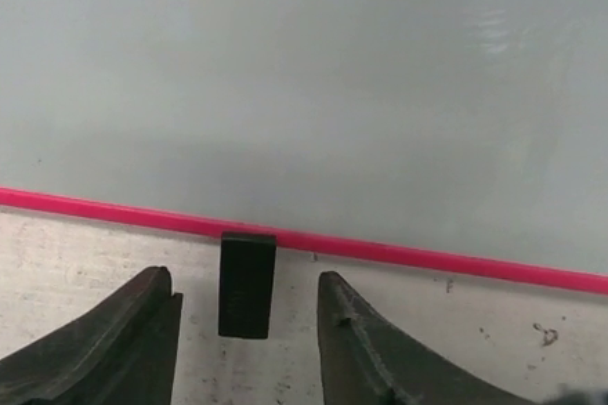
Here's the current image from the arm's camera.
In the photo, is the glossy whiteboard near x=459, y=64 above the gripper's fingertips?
Yes.
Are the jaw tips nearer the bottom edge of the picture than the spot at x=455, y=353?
No.
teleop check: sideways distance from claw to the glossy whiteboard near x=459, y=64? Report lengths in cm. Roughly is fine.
Approximately 6 cm to the right.
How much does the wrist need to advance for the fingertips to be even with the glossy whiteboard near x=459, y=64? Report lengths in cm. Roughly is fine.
7 cm or so.
